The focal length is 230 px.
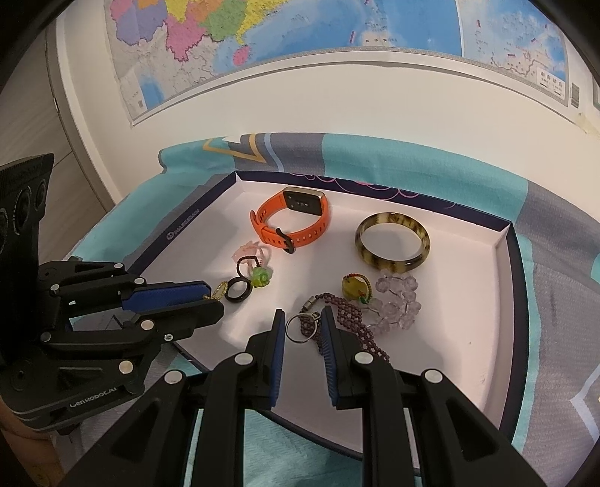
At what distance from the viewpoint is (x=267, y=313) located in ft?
0.509

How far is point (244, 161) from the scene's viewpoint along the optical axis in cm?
34.4

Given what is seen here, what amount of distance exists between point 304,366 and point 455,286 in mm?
120

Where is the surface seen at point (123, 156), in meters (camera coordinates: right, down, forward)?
(-0.711, -0.414, 0.646)

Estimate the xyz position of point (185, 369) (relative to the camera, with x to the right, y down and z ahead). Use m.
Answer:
(-0.083, 0.078, 0.135)

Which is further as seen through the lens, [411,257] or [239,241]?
[239,241]

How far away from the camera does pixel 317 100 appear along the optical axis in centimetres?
23.6

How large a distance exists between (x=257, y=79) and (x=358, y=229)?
0.854ft

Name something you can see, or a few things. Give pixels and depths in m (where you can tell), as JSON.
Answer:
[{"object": "clear bead bracelet", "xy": [398, 302]}, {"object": "amber charm", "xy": [355, 289], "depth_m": 0.146}, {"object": "silver key ring", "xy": [300, 327]}, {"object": "purple beaded bracelet", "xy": [347, 317]}]

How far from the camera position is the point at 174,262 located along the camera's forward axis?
0.679 feet

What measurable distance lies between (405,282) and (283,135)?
256 mm

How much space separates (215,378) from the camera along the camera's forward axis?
6.6 cm

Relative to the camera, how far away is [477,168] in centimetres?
17.8

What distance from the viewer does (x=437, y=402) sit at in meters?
0.052

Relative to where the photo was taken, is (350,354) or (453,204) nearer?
(350,354)

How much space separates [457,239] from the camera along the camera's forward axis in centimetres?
16.6

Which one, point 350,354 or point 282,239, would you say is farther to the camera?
point 282,239

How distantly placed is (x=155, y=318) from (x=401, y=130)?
0.931ft
